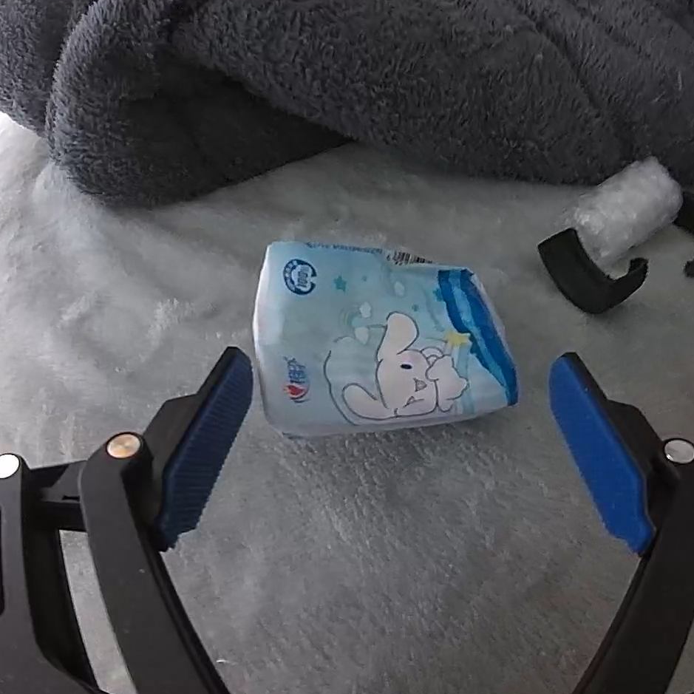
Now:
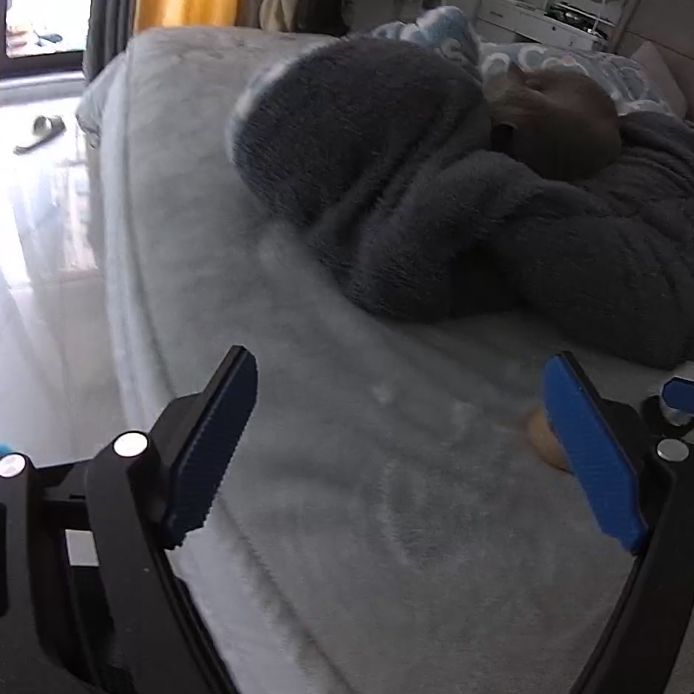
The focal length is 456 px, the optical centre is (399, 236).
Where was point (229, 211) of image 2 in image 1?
[21, 154]
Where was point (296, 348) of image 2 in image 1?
[15, 276]
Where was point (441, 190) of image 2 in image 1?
[88, 22]
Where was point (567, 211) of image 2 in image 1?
out of view
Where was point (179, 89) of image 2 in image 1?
hidden
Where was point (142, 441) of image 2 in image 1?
on the gripper
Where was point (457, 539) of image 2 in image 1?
hidden
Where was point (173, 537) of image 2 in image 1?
on the gripper
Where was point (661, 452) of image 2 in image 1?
on the gripper
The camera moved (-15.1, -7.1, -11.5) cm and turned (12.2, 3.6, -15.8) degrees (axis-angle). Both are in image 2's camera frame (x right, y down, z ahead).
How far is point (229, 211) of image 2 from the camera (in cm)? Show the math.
Same point in image 1: (21, 154)
Lens distortion: too large to triangulate
Depth ≈ 38.3 cm
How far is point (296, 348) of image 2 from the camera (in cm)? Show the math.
Same point in image 1: (15, 276)
Lens distortion: too large to triangulate
Depth ≈ 27.5 cm
